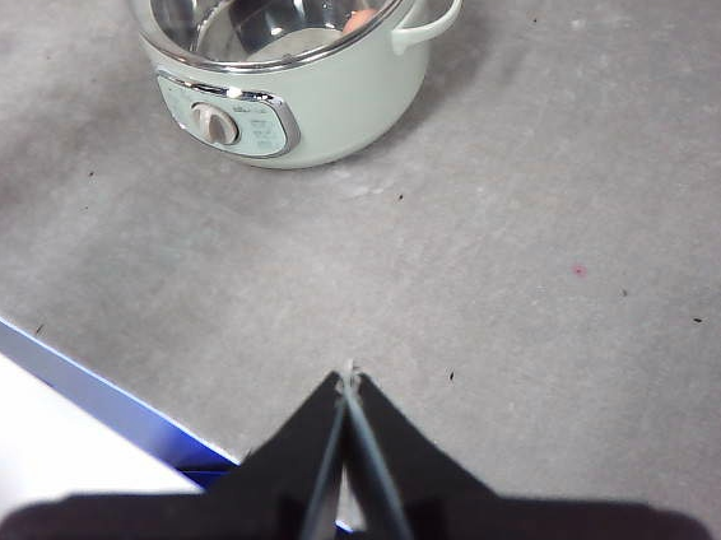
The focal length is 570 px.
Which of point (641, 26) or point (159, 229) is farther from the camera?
point (641, 26)

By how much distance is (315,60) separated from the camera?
402 millimetres

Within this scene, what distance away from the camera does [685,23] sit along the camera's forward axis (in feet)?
1.78

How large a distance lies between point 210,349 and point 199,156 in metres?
0.19

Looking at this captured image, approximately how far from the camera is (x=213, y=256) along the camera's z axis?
49.6 cm

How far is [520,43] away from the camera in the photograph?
0.56 metres

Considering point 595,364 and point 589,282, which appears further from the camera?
point 589,282

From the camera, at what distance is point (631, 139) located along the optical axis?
49.7 centimetres

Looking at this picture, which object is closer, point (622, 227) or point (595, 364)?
point (595, 364)

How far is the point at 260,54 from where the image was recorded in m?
0.56

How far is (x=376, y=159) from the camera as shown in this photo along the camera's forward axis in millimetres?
520

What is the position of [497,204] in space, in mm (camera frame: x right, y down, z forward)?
(115, -55, 486)

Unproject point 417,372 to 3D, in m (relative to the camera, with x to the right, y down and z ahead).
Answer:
(0.043, 0.078, 0.433)

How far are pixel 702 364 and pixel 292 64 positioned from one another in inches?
14.11

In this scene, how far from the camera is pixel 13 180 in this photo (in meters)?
0.56

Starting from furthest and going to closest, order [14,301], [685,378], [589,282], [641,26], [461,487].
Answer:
1. [641,26]
2. [14,301]
3. [589,282]
4. [685,378]
5. [461,487]

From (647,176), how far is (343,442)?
0.45 meters

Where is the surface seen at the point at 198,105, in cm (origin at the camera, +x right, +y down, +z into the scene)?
(-12.5, -12.7, 44.2)

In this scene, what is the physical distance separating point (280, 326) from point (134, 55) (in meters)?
0.36

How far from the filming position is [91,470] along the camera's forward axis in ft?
1.42

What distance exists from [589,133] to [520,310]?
0.585ft

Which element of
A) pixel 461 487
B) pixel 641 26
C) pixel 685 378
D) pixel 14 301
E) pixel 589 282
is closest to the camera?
pixel 461 487

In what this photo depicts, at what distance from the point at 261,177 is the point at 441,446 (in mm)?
283
